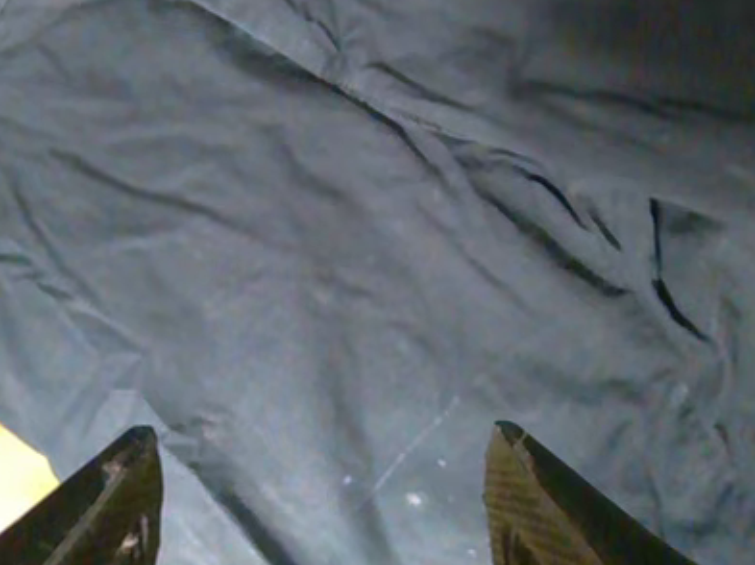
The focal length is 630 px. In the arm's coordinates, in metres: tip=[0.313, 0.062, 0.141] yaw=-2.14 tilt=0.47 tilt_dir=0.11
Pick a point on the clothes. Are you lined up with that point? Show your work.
Clothes: at (344, 229)
Where the gripper would land: (443, 309)
Offset right in the picture ≈ -0.040 m
Offset up in the picture ≈ 0.030 m
Picture right, in the arm's axes = (cos(yaw), sin(yaw)) = (cos(-2.14), sin(-2.14)) = (-0.539, -0.842)
Picture up, in the arm's axes = (-sin(yaw), cos(yaw)) = (0.842, -0.539)
Move = offset right · picture right + offset up · picture up = -0.040 · (-0.539, -0.842) + 0.030 · (0.842, -0.539) = (0.047, 0.018) m
Goal = tip + move = (0.313, 0.062) + (0.047, 0.018) = (0.360, 0.080) m
Length of the move = √(0.047² + 0.018²) = 0.050 m
Lined up (within 0.02 m)? 0.050 ≥ 0.02, so no
